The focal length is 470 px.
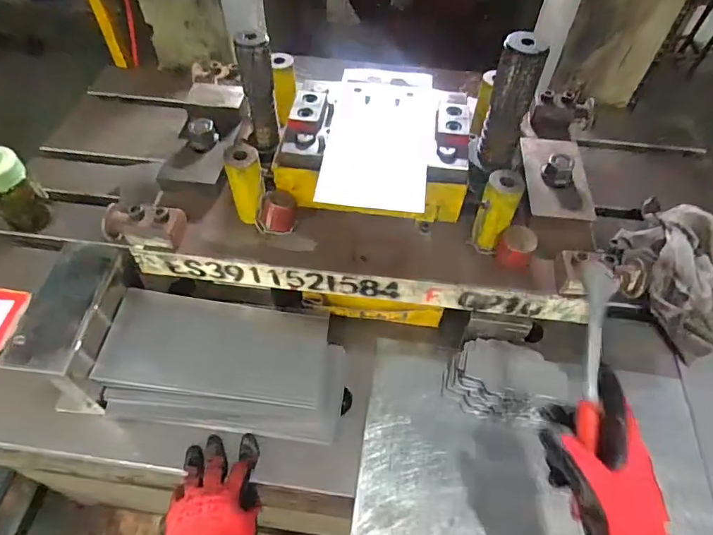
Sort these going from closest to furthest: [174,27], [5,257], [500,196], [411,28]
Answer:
[500,196]
[5,257]
[174,27]
[411,28]

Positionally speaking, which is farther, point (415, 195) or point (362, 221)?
point (362, 221)

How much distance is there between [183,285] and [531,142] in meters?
0.550

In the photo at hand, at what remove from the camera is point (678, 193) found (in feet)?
2.922

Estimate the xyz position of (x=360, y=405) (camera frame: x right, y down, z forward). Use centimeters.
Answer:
(0.5, 17.5, 59.1)

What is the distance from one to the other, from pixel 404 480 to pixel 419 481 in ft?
0.059

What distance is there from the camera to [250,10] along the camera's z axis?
1073mm

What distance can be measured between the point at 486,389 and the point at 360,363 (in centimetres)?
16.5

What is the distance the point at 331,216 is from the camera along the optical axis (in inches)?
22.88

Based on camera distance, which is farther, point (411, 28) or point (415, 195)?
point (411, 28)

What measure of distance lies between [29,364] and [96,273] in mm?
119

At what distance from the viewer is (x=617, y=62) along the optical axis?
0.909 meters

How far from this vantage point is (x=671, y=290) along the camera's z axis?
678 millimetres

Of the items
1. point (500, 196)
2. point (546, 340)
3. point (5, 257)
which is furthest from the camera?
point (5, 257)

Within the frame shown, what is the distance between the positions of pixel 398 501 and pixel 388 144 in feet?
1.370

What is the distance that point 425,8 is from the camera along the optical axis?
2.252 m

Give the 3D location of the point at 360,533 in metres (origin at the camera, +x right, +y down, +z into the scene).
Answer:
(0.004, 0.289, 0.509)

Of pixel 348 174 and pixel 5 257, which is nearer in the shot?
pixel 348 174

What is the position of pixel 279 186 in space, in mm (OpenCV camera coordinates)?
(-96, -101, 586)

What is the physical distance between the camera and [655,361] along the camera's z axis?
2.115 feet

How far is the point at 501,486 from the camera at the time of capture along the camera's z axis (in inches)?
21.59

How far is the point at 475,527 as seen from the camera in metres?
0.511

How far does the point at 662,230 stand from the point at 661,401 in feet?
0.876
